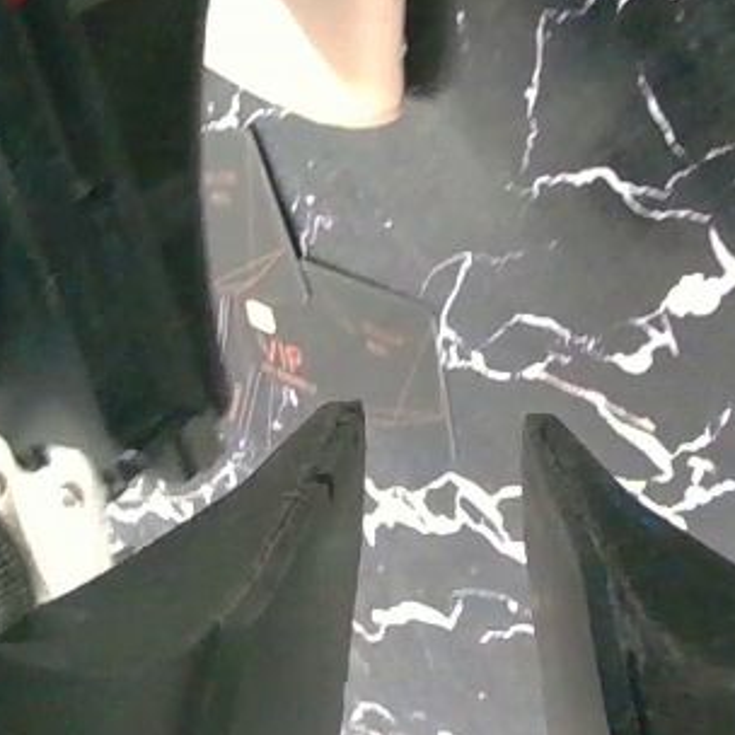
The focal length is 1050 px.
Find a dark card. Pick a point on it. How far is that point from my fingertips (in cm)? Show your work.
Where the fingertips would meet: pixel (435, 430), depth ≈ 14.9 cm
Dark card: pixel (255, 259), depth ≈ 31.6 cm
Ahead = object depth − fingertip depth = 31.6 − 14.9 = 16.7 cm
Right of the fingertips ≈ -5.7 cm
Down from the fingertips ≈ -3.1 cm
Distance = √(ahead² + right² + down²) = √(16.7² + (-5.7)² + (-3.1)²) = 17.9 cm
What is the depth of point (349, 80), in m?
0.23
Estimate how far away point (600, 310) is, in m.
0.23
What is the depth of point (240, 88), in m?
0.28
